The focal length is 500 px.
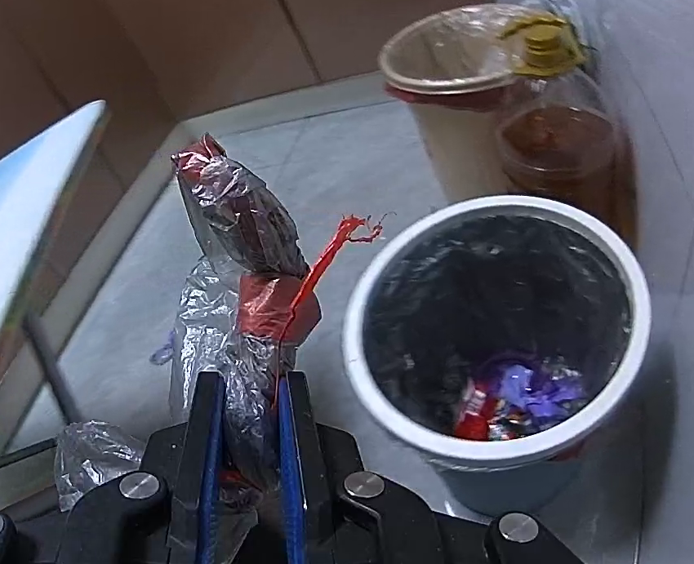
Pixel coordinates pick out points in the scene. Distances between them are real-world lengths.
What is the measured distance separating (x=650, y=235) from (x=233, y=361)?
0.524 meters

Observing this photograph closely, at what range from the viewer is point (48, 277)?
3.018 feet

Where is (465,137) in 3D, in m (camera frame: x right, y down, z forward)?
(0.166, -0.192, 0.654)

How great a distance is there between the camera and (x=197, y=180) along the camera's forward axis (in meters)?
0.120

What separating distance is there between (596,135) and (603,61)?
0.522 ft

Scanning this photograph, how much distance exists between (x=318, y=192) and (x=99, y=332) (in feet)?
1.773

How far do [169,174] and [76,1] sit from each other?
53.5cm

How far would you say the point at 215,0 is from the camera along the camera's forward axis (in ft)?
3.308

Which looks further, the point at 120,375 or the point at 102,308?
the point at 102,308

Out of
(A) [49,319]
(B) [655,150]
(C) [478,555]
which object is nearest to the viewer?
(C) [478,555]

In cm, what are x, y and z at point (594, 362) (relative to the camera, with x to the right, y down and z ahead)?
(24.3, 7.8, 44.4)

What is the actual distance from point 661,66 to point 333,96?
935 mm

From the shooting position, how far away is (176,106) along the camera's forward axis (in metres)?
1.281

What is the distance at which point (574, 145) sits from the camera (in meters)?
0.521

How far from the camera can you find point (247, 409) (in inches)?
4.37

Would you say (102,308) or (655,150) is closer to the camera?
(655,150)

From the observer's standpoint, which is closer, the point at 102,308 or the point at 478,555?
the point at 478,555

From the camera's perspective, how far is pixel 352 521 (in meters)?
0.077

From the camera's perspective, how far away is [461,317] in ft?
1.648

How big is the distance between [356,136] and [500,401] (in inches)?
30.22

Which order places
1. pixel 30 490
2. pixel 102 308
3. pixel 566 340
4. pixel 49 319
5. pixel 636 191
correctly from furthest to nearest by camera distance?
pixel 102 308 → pixel 49 319 → pixel 30 490 → pixel 636 191 → pixel 566 340

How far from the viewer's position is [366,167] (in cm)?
101.7

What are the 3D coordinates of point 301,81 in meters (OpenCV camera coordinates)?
(-0.098, -0.487, 1.154)
